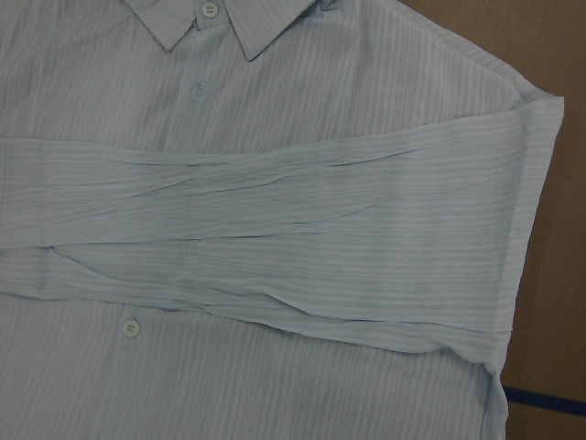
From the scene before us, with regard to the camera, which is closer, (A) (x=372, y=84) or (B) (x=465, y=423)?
(B) (x=465, y=423)

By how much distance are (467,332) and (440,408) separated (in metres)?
0.058

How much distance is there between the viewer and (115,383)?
1.024ft

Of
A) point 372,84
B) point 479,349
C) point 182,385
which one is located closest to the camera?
point 479,349

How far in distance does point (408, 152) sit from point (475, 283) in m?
0.107

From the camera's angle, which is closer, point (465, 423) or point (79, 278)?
point (465, 423)

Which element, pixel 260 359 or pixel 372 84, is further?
pixel 372 84

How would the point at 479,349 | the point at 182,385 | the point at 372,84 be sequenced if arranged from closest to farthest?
1. the point at 479,349
2. the point at 182,385
3. the point at 372,84

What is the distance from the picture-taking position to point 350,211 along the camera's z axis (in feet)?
1.041

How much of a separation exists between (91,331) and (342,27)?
30.2cm

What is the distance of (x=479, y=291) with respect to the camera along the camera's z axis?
0.298 metres

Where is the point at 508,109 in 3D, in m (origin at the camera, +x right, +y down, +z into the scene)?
(0.162, -0.082, 0.319)

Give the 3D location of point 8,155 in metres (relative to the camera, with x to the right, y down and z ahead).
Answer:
(-0.227, -0.050, 0.336)

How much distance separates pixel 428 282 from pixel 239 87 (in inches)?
8.13

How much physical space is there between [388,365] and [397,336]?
0.022 metres

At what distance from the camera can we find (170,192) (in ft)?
1.069

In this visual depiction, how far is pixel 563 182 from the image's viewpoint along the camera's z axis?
12.35 inches

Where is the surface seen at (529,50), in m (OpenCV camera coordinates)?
(0.182, -0.130, 0.326)

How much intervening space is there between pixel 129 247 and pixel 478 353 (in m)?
0.262

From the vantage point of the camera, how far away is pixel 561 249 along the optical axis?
1.012 feet

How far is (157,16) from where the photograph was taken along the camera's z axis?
13.47 inches

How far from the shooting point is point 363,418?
11.79 inches

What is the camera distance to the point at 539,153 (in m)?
0.301
